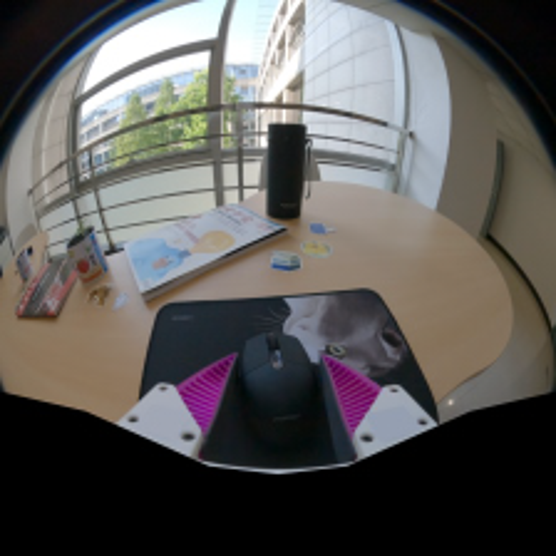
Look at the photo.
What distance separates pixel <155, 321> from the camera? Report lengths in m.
0.237 m
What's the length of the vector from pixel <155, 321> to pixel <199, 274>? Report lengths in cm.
10.2 cm
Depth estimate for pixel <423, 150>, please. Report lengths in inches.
47.0 in
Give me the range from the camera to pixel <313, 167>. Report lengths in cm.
112.0 cm
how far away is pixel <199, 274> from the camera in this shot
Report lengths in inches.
12.3 in
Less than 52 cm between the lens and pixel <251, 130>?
No
